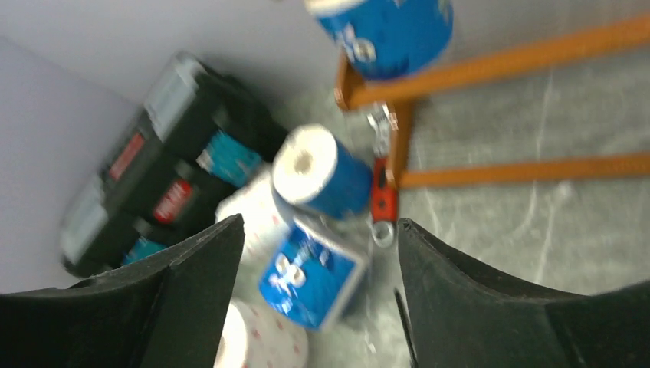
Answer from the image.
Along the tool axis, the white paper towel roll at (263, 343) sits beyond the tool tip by 27mm.
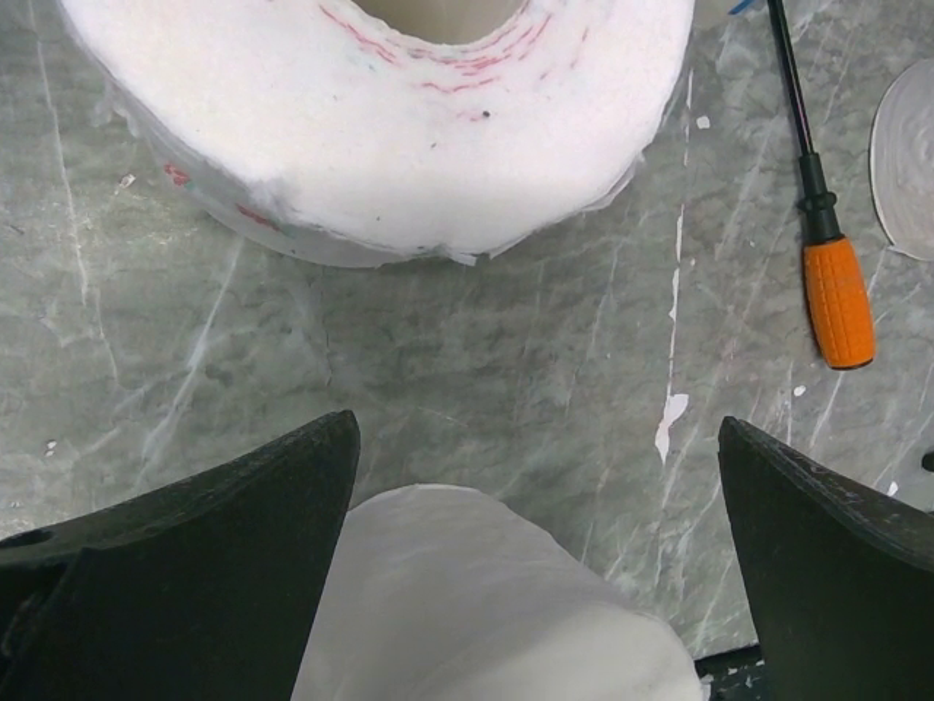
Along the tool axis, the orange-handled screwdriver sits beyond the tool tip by 127mm.
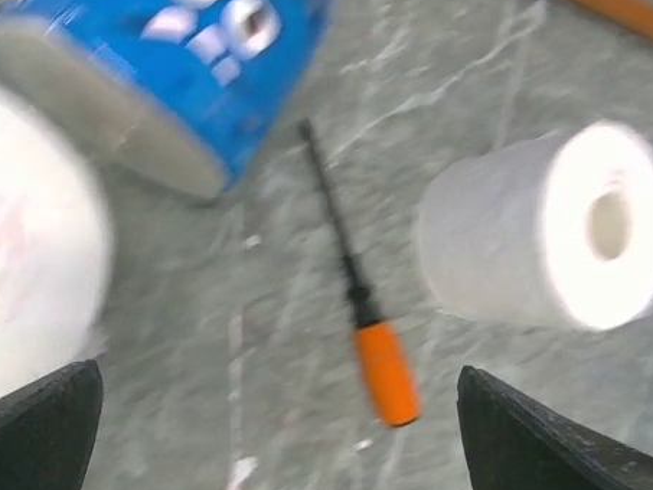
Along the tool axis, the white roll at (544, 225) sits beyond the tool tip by 147mm.
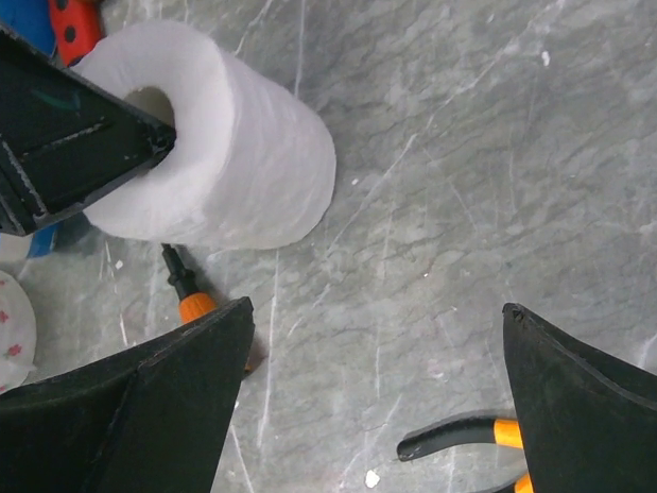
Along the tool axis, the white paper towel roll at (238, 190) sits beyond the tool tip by 76mm.
